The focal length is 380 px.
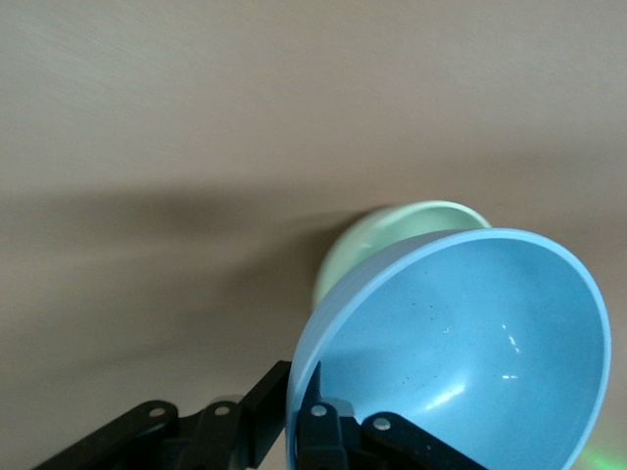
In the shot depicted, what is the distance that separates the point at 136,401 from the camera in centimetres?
23.1

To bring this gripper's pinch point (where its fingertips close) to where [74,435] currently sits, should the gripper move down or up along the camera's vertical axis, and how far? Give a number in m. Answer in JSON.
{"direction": "down", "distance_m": 0.053}

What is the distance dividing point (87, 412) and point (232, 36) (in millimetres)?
229

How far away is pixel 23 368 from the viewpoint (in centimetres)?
20.1

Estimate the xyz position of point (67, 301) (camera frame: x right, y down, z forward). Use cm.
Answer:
(-13.4, 3.3, 20.2)

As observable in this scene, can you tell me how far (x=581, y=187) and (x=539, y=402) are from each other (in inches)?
10.49

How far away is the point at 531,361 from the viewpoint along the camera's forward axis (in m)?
0.173

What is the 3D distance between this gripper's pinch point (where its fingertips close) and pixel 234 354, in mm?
98

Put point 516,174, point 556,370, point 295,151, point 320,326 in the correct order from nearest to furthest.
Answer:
point 320,326 < point 556,370 < point 295,151 < point 516,174

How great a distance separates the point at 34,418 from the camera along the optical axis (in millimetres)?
210

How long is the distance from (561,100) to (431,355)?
261mm

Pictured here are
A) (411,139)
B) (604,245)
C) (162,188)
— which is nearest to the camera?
(162,188)

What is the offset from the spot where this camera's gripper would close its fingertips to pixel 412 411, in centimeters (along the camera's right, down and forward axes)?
(5.8, 2.4, 2.4)

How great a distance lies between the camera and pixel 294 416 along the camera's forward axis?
0.395 ft

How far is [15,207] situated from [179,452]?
0.154 metres

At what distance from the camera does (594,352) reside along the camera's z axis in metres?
0.155

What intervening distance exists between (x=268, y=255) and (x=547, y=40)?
0.270m

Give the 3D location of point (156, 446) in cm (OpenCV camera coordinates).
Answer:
(-4.3, 5.5, 10.1)

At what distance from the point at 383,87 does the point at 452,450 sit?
0.213 meters

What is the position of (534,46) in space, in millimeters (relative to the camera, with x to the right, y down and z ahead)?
(167, -147, 288)

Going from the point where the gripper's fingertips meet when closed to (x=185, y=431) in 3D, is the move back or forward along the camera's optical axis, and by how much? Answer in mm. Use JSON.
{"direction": "back", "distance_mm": 57}

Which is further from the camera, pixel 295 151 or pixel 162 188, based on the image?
pixel 295 151

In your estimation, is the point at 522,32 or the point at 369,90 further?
the point at 522,32

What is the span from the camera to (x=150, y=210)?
207mm

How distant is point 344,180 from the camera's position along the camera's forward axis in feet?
0.822

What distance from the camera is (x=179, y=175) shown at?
20.9cm
